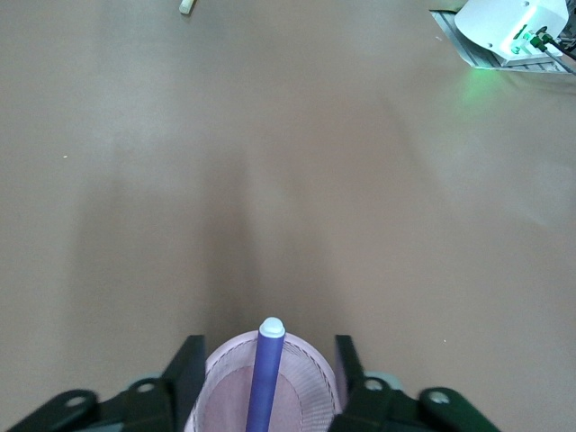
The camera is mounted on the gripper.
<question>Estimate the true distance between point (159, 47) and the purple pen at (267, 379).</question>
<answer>50cm</answer>
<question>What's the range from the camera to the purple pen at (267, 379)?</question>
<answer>21cm</answer>
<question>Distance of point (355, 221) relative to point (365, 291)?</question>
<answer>8cm</answer>
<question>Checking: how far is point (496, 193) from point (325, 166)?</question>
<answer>24cm</answer>
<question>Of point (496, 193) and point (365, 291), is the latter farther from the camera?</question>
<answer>no</answer>
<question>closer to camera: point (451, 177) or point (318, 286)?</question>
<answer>point (318, 286)</answer>
